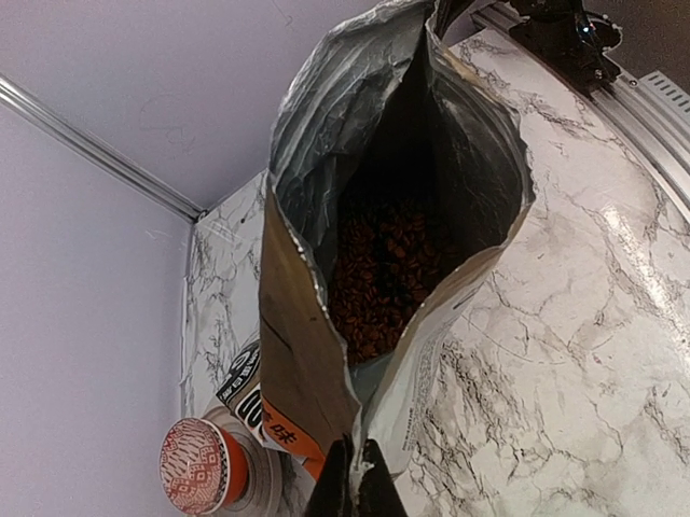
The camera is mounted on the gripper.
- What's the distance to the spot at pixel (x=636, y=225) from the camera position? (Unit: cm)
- 27 cm
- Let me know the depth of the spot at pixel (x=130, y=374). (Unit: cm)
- 50 cm
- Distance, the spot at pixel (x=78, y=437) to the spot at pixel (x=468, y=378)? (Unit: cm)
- 51 cm
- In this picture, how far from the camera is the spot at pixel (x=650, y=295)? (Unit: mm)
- 242 mm
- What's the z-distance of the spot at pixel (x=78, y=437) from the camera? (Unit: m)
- 0.37 m
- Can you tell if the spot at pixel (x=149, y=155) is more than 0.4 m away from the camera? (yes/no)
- yes
